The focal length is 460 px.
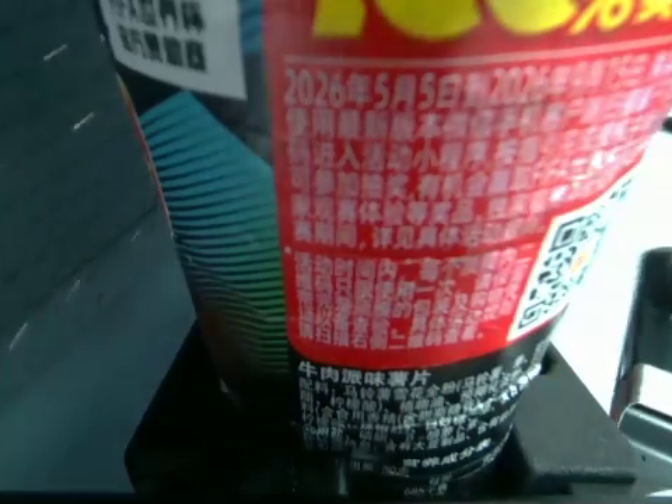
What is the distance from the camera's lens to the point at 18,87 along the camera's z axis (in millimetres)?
277

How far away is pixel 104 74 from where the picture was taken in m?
0.34

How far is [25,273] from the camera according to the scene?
0.32 metres

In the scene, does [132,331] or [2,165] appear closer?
[2,165]

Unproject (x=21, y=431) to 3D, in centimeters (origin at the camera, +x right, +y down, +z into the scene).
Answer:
(-22.6, 13.0, 32.3)

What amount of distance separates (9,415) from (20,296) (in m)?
0.09

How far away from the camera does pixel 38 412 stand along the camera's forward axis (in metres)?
0.33

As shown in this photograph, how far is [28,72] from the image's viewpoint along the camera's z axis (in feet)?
0.92

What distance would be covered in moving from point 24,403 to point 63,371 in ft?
0.11

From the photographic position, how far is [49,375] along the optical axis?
14.01 inches

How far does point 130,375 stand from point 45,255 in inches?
4.40

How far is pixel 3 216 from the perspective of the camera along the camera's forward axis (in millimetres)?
290

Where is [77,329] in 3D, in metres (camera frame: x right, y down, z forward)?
(-0.214, 0.065, 0.378)

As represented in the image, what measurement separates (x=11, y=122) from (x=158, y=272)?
188 mm

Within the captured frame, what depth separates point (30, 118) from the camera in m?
0.29
